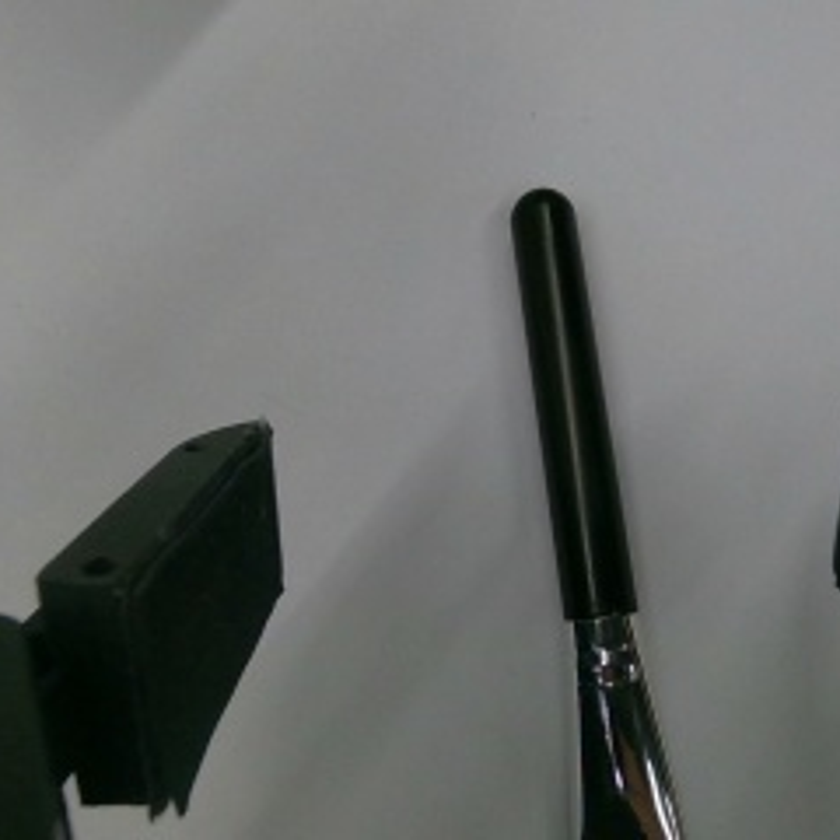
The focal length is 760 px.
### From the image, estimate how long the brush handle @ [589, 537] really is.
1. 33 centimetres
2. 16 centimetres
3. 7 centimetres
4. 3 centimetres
3

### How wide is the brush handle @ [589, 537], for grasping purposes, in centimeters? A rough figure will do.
1 centimetre

